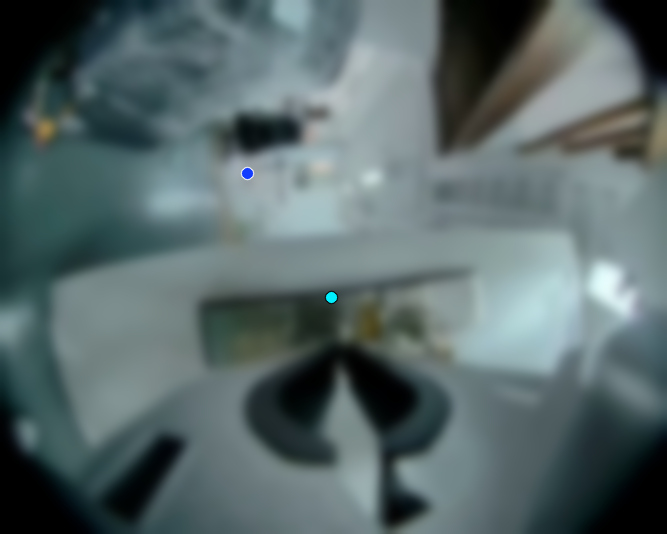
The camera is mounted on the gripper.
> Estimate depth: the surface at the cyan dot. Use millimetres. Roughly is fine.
133 mm.
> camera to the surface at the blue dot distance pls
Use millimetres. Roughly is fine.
2614 mm.
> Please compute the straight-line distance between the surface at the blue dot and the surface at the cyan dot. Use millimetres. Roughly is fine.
3463 mm.
